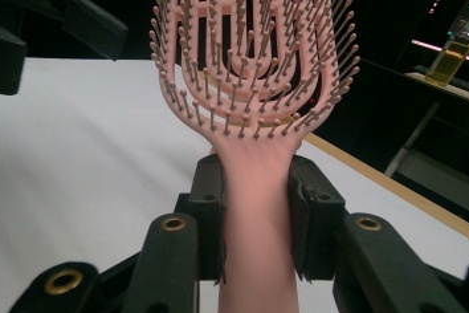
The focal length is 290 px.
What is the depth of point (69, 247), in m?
0.19
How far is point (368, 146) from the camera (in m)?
1.63
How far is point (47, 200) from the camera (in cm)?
22.2
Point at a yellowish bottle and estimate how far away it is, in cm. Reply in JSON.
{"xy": [460, 44], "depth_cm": 100.4}
